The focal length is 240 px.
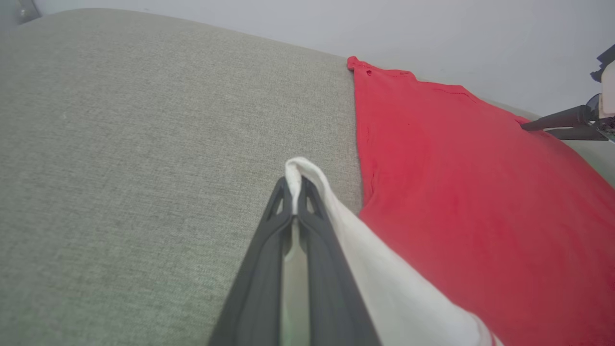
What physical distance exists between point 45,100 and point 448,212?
13.30 inches

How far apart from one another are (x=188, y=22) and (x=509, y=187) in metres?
0.46

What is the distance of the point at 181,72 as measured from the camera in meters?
0.24

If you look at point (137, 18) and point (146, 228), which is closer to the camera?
point (146, 228)

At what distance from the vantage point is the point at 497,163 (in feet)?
0.81

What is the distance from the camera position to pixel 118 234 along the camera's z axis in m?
0.13

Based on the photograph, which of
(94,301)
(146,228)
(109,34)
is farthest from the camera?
(109,34)

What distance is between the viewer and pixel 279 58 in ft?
1.00

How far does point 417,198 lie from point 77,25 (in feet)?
1.42

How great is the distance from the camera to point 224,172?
0.17 metres

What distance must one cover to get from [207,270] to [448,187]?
20.0 cm

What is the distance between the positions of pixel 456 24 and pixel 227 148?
0.56m

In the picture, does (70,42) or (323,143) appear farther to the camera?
(70,42)

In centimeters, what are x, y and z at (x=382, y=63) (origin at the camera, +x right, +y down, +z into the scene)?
(18.0, -24.0, 55.0)

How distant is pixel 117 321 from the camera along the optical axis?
0.11m

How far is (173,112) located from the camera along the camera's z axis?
7.68 inches

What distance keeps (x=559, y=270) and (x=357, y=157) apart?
184 mm

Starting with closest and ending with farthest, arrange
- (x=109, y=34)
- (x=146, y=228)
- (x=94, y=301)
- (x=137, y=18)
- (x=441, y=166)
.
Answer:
(x=94, y=301) → (x=146, y=228) → (x=441, y=166) → (x=109, y=34) → (x=137, y=18)

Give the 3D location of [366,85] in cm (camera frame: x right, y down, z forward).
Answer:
(7.6, -10.0, 29.4)

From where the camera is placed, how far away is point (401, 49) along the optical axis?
527 mm

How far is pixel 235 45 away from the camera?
30.6cm

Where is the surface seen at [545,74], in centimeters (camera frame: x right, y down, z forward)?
(58.1, -21.9, 53.8)

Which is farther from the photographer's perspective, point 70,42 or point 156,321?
point 70,42
